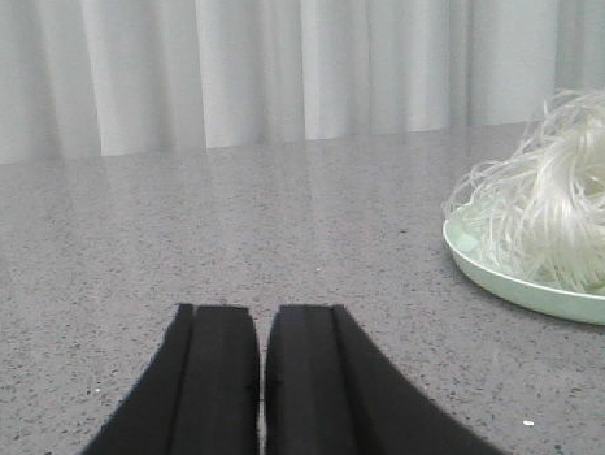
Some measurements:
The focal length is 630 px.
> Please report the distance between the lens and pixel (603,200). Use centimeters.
35.2 centimeters
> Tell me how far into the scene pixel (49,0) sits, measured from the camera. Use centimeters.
74.6 centimeters
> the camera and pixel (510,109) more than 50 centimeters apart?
yes
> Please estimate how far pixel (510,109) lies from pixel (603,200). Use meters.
0.487 meters
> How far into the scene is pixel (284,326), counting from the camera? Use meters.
0.109 meters
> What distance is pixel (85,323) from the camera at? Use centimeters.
37.4 centimeters
